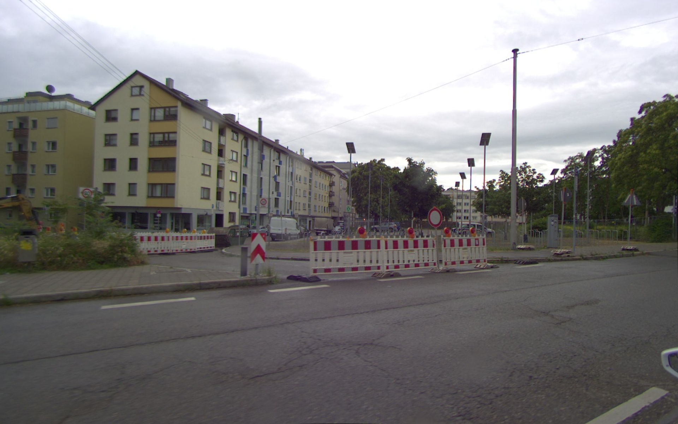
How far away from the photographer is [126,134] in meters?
39.7

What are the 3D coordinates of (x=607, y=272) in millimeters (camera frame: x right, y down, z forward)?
(7680, 1600, 10051)

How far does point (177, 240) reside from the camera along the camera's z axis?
1982 cm

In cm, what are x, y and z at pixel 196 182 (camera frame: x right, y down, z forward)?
(-1717, -371, 4125)

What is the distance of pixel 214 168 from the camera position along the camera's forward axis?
44.6 meters

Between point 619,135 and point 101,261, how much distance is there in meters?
38.1

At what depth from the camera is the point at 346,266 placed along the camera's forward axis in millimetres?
9442

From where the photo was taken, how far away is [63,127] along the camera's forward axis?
42377 mm

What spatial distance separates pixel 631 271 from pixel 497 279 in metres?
4.70

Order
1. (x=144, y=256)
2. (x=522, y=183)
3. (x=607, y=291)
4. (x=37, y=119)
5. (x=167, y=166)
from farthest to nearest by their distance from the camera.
(x=37, y=119), (x=167, y=166), (x=522, y=183), (x=144, y=256), (x=607, y=291)

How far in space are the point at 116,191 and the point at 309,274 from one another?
1574 inches

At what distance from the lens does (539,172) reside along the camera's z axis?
87.8 ft

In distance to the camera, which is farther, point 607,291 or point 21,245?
point 21,245

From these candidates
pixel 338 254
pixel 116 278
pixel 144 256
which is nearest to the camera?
pixel 116 278

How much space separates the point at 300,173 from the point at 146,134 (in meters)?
37.3

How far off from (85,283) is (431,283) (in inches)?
302

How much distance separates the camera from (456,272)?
10383mm

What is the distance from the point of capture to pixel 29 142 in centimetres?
4372

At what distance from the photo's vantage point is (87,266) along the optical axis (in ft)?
33.9

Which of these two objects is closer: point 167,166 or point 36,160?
point 167,166

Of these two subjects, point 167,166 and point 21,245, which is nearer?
point 21,245

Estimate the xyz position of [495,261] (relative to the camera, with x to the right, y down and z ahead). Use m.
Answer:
(5.82, 1.69, 13.12)

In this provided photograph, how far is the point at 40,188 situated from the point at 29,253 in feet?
146
